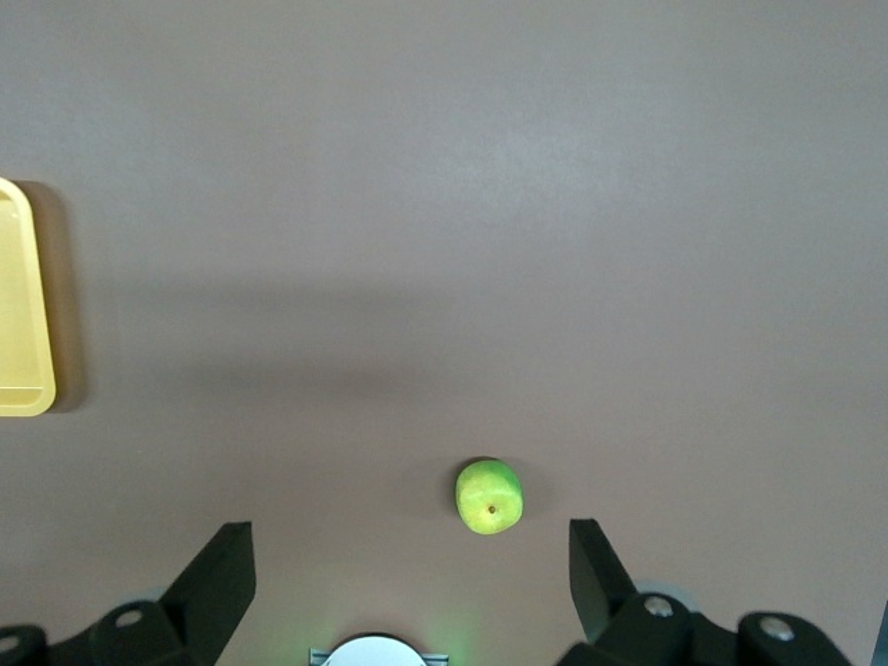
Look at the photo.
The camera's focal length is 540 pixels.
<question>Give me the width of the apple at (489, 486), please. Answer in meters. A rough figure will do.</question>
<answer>approximately 0.08 m</answer>
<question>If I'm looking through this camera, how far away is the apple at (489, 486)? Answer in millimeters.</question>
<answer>approximately 599 mm</answer>
